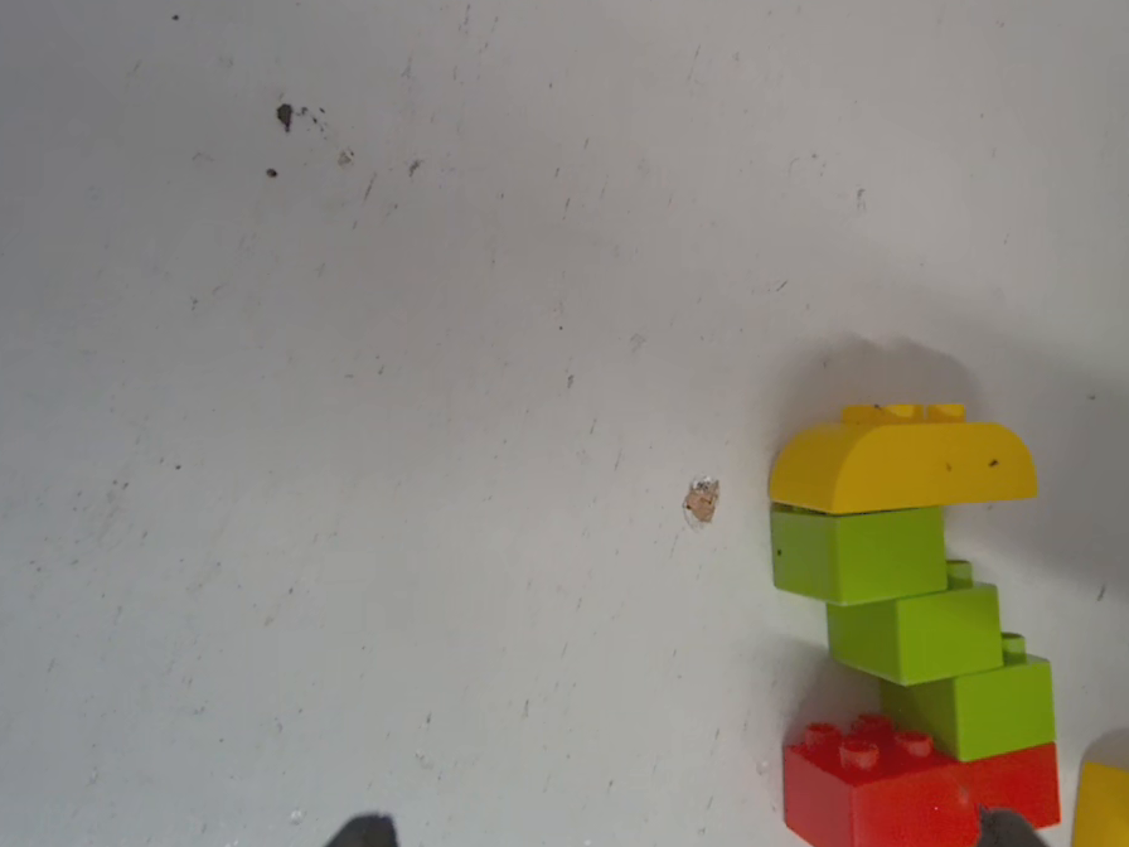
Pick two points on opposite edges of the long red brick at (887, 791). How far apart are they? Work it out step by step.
Real span ≈ 7.1 cm
Edge pixels: (784, 809), (1056, 763)
Span in the image = √((1056 − 784)² + (809 − 763)²) = 276 px
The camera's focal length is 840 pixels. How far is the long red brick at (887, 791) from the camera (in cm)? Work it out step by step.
Depth = focal length × real span / span in the image = 840 × 7.1 / 276 = 21.6 cm
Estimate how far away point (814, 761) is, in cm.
21.3
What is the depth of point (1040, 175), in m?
0.288
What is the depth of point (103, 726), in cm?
17.0
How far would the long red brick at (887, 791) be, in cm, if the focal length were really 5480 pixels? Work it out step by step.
Depth = focal length × real span / span in the image = 5480 × 7.1 / 276 = 141.0 cm
